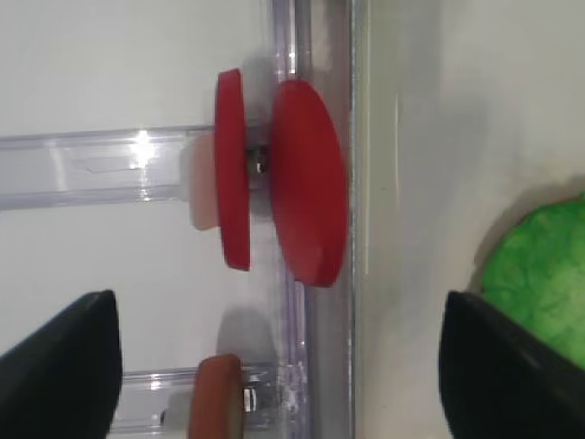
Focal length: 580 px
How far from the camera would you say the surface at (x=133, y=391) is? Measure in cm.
31.0
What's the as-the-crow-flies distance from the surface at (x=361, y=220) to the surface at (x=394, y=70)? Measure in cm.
7.4
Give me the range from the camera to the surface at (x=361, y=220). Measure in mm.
287
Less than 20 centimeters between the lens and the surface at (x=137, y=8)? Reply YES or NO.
NO
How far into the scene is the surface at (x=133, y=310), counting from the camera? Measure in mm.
298
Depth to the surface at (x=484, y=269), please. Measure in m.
0.299
